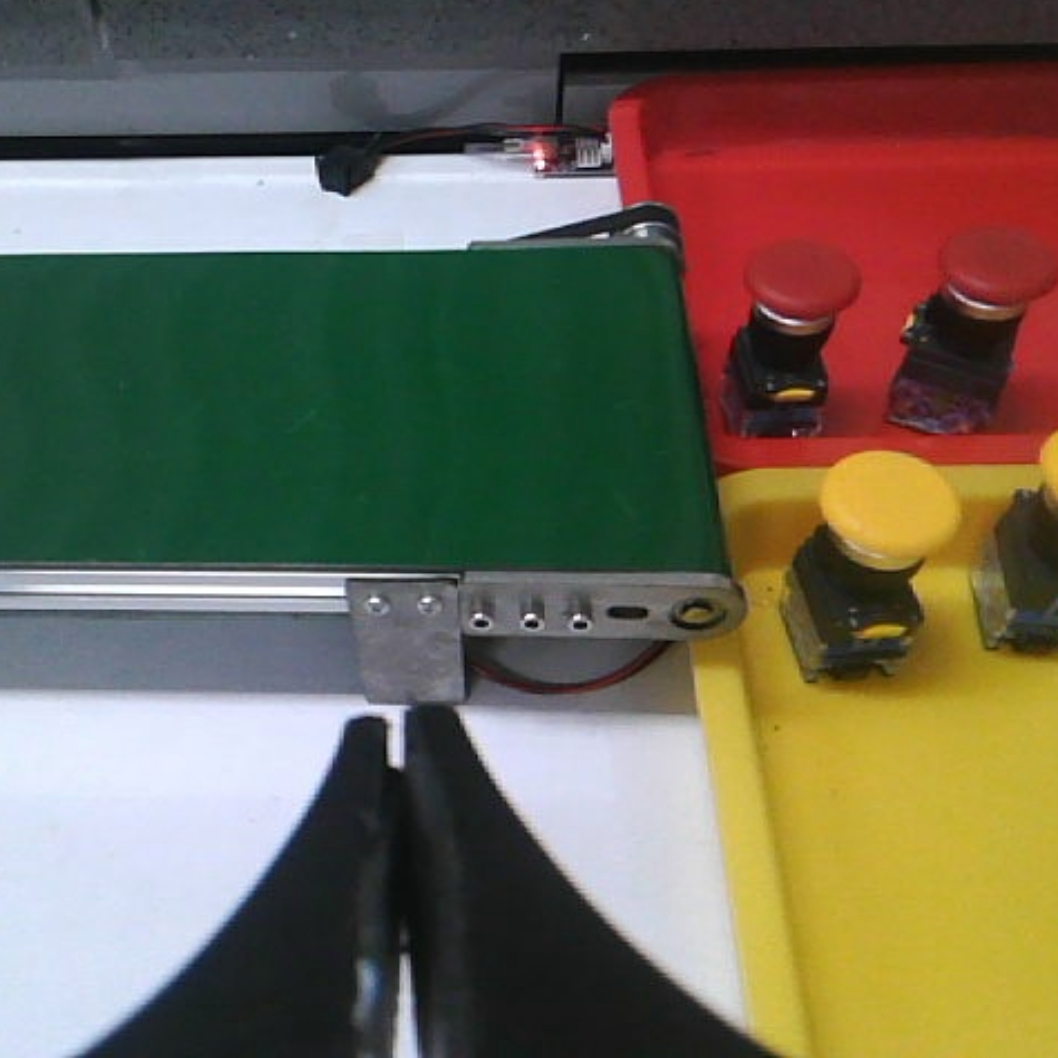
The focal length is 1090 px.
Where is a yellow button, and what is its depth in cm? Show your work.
Pixel: (887, 501)
Edges: (853, 456), (926, 555)
Apparent size = sqrt((926 - 853)^2 + (555 - 456)^2) = 123 px
Physical size: about 3.5 cm
Depth = focal length * physical size / apparent size = 1090 * 3.5 / 123 = 31.0 cm
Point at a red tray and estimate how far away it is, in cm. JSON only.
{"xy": [878, 164], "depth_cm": 53.9}
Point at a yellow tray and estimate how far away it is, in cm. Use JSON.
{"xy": [918, 818], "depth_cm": 32.5}
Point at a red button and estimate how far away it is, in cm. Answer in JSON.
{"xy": [797, 277], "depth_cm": 37.4}
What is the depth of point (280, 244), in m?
0.537
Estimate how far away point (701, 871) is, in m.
0.324
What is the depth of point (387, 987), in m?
0.070
